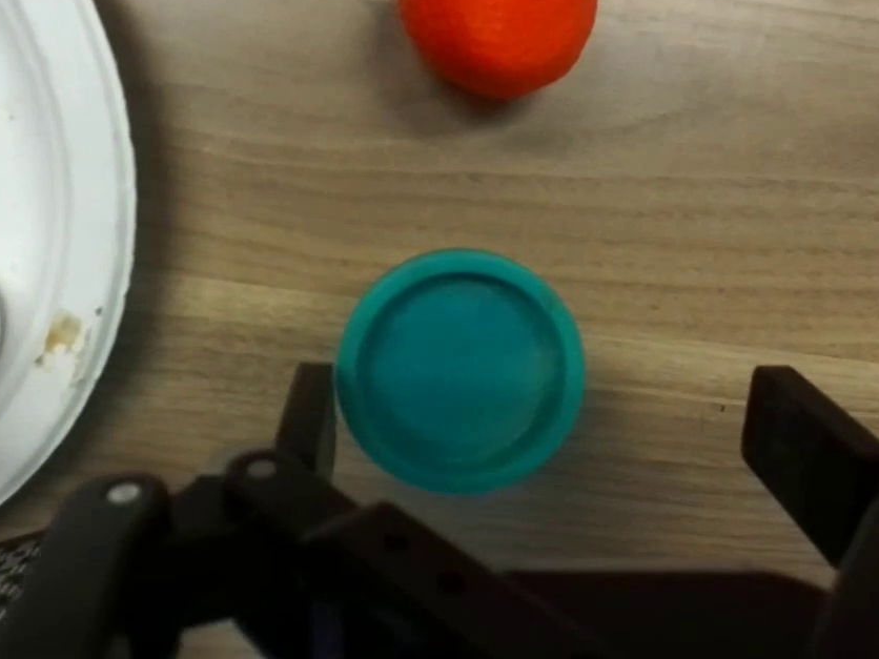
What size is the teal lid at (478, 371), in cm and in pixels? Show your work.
Physical size ≈ 5.1 cm
Edges: (336, 371), (584, 371)
Size in pixels = 584 - 336 = 248 px
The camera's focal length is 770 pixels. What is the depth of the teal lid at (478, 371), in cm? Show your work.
Distance = focal length * physical size / size in pixels = 770 * 5.1 / 248 = 15.8 cm
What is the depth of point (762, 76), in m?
0.203
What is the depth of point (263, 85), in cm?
20.0
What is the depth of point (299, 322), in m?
0.211
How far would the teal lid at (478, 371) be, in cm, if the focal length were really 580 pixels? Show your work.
Distance = focal length * physical size / size in pixels = 580 * 5.1 / 248 = 11.9 cm
